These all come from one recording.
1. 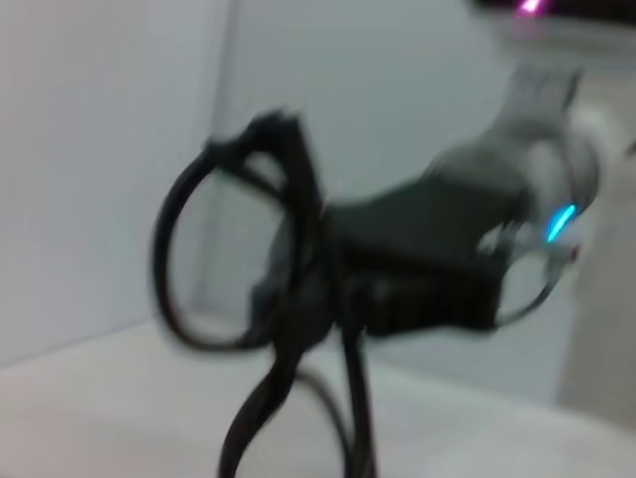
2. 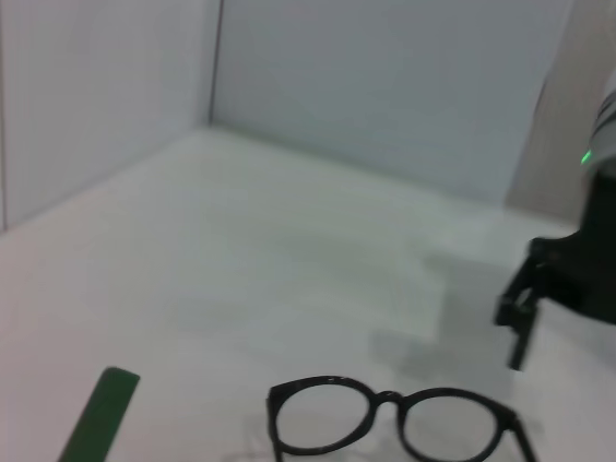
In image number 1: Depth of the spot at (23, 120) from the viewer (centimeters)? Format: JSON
{"value_cm": 60.7}
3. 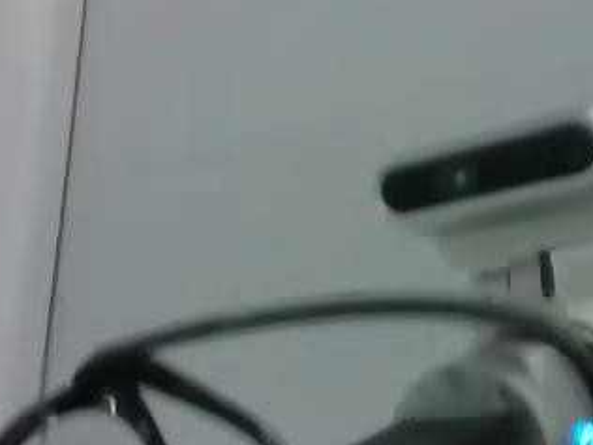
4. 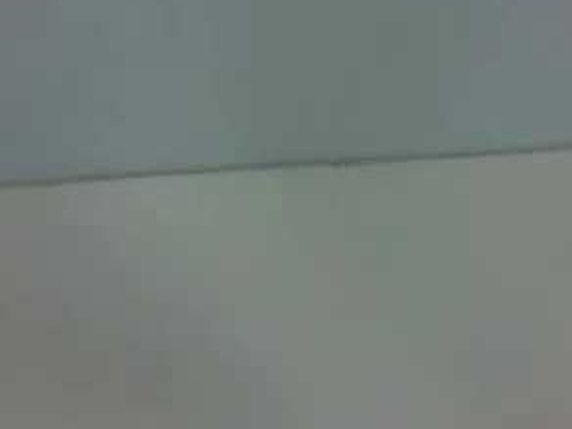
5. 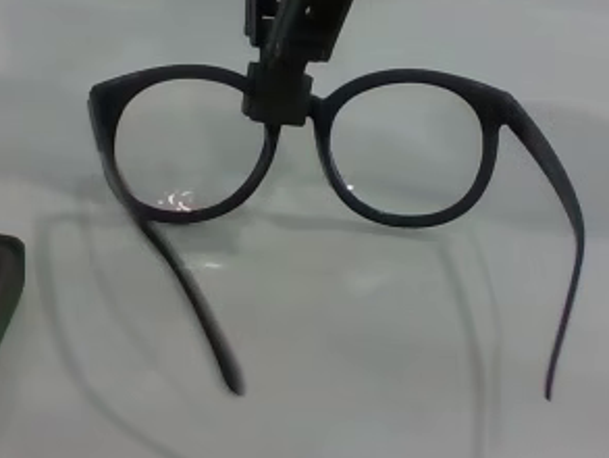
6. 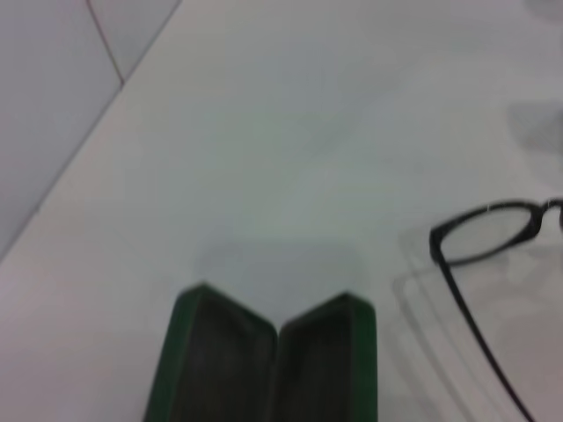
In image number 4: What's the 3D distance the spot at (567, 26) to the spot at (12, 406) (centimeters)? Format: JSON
{"value_cm": 25.0}
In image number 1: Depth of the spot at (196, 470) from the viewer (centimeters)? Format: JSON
{"value_cm": 53.3}
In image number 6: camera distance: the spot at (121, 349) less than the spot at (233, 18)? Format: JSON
{"value": true}
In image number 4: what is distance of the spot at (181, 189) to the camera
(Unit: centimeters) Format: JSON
{"value_cm": 38.1}
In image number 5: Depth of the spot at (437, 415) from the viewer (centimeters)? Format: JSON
{"value_cm": 36.1}
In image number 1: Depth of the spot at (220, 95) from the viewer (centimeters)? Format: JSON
{"value_cm": 89.7}
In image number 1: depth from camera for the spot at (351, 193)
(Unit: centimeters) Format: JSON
{"value_cm": 85.4}
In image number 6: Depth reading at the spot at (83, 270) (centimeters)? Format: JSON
{"value_cm": 34.9}
